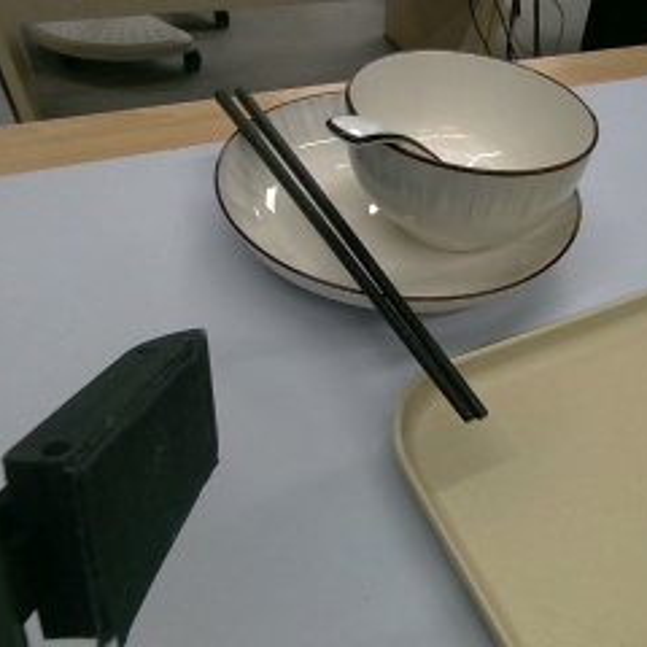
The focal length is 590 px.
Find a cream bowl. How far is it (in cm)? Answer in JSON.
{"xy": [510, 128], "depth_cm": 30.2}
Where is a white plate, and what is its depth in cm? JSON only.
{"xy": [443, 279], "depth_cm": 27.6}
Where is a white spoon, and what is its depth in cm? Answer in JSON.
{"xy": [359, 130], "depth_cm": 20.7}
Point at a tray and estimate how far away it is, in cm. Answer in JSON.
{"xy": [610, 556], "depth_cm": 19.7}
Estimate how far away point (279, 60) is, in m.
1.752
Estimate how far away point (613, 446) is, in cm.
22.8
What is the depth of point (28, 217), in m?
0.291
